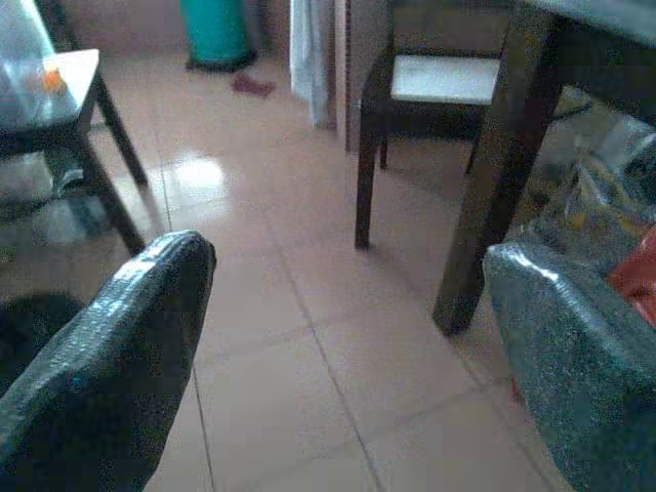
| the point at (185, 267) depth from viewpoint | 83 mm |
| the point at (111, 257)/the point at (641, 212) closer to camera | the point at (641, 212) |
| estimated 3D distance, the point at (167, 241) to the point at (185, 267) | 12 mm |
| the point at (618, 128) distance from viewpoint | 888 mm |
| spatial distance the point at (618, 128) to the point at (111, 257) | 1278 mm |
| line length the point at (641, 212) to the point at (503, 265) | 798 mm |
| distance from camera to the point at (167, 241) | 91 mm |
